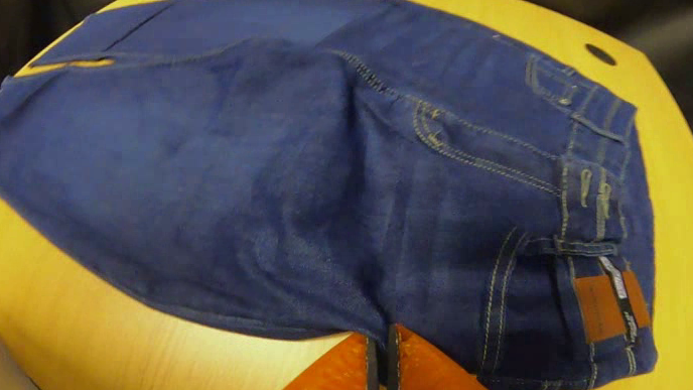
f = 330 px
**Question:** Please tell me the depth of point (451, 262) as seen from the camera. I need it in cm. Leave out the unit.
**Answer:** 15.3

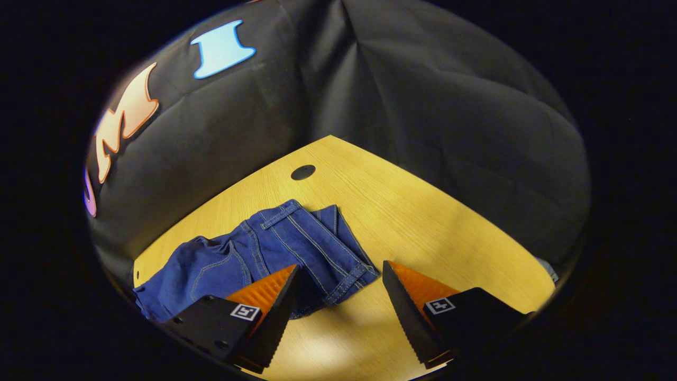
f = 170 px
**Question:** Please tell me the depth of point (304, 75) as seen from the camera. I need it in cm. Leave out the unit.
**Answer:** 40.3

